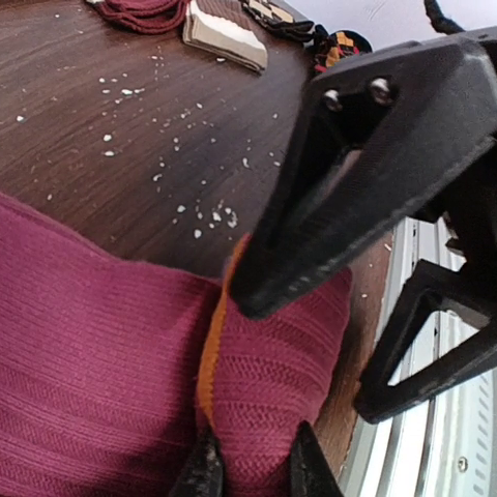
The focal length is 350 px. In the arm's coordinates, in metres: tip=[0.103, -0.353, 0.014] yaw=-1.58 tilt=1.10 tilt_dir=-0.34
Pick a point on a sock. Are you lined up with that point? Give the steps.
Sock: pixel (265, 370)
Going straight down, the gripper lands at: (229, 438)
Error right in the image ~ -0.010 m (measured parallel to the ground, though from here the point appears right of the landing spot)
Error up in the image ~ 0.015 m
Image right, in the arm's axes = (cos(yaw), sin(yaw)) = (cos(-1.58), sin(-1.58)) = (-0.009, -1.000)
Image up, in the arm's axes = (-sin(yaw), cos(yaw)) = (1.000, -0.009)
Move = error right * image right + error up * image up = -0.010 * (-0.009, -1.000) + 0.015 * (1.000, -0.009) = (0.015, 0.010) m
Target = tip + move = (0.103, -0.353) + (0.015, 0.010) = (0.118, -0.343) m
Length of the move = sqrt(0.015**2 + 0.010**2) = 0.018 m
Lined up (within 0.02 m)? 0.018 < 0.02, so yes
